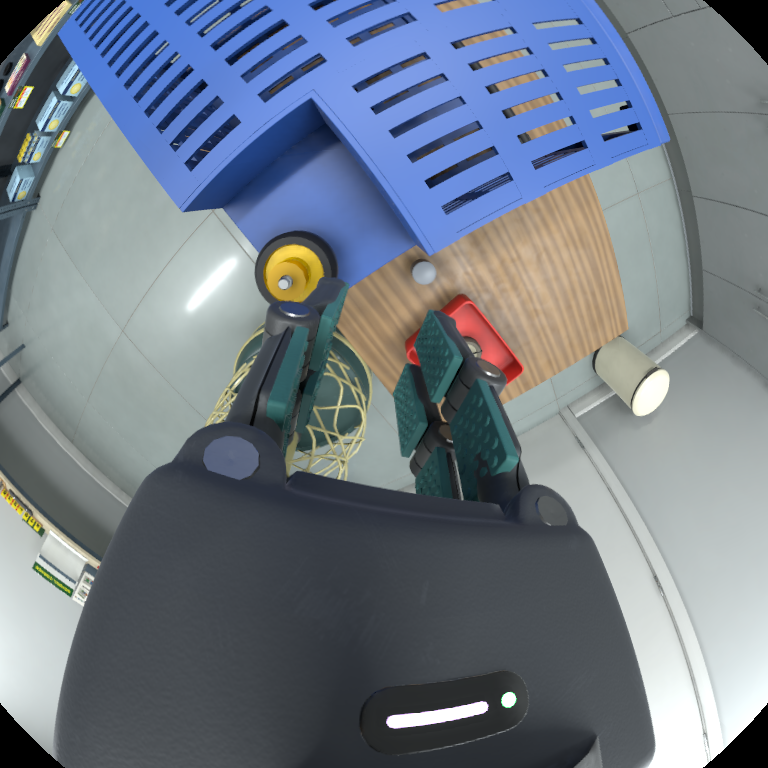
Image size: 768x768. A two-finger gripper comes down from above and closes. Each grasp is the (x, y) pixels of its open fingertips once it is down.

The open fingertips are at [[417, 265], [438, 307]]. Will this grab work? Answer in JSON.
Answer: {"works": false, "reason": "finger_hits_object"}

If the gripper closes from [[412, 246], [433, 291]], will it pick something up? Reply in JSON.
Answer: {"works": true}

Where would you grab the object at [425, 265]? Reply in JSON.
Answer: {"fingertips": [[407, 280], [436, 259]]}

